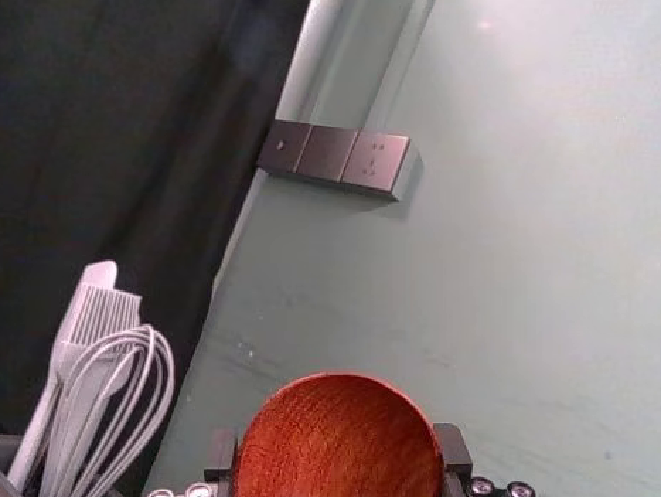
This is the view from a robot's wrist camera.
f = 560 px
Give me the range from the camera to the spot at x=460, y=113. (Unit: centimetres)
~81.7 centimetres

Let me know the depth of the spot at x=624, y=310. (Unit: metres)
~0.642 metres

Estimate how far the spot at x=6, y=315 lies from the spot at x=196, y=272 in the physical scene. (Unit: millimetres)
~283 millimetres

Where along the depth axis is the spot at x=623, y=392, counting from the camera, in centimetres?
~62.0 centimetres

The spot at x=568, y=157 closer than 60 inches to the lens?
yep

